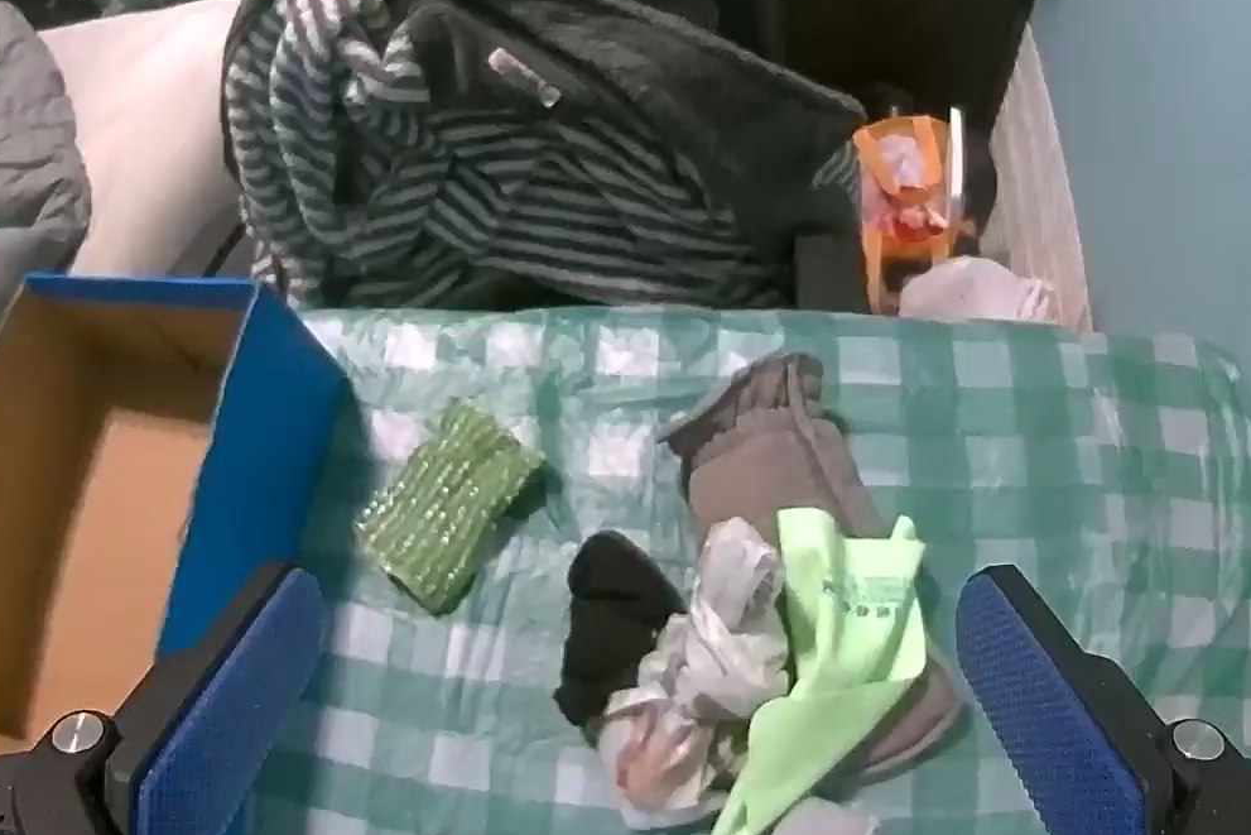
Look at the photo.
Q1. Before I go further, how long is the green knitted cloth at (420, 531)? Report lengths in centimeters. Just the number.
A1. 10.4

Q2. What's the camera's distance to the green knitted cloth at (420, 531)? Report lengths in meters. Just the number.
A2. 0.401

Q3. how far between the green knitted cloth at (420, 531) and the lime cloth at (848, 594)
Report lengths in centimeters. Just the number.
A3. 22.3

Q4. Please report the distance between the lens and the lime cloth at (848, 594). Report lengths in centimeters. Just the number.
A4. 33.5

